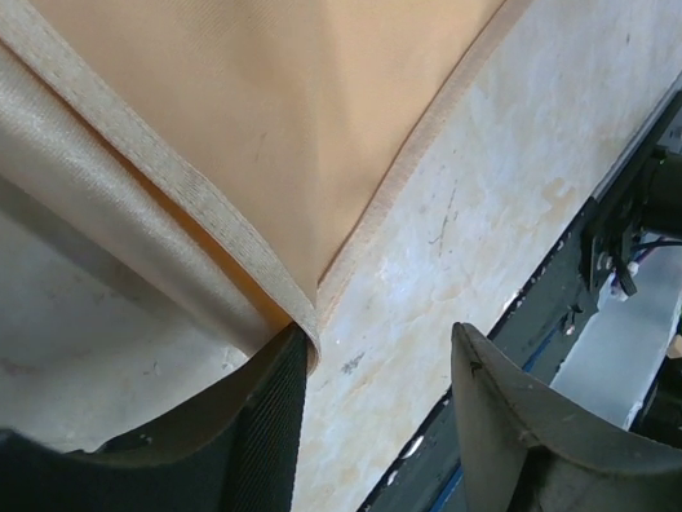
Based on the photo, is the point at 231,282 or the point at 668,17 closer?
the point at 231,282

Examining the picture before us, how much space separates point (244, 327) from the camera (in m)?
0.140

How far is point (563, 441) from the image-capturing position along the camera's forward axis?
0.069m

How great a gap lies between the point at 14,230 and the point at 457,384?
97 millimetres

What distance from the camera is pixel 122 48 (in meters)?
0.108

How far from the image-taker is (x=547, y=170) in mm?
289

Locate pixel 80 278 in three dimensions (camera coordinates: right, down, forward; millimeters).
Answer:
(-54, 5, 120)

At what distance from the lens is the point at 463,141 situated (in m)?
0.217

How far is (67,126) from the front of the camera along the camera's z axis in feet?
0.311

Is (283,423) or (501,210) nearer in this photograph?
(283,423)

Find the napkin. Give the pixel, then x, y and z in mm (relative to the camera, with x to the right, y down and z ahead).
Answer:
[264,98], at (-18, -38, 137)

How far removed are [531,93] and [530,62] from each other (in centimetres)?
1.5

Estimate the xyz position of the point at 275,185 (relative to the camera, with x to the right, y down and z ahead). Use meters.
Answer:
(-0.017, -0.018, 0.148)

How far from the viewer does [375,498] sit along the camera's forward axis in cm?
25.4

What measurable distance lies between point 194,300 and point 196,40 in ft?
0.183

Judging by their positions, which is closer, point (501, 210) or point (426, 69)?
point (426, 69)

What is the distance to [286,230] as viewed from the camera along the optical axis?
0.154 m
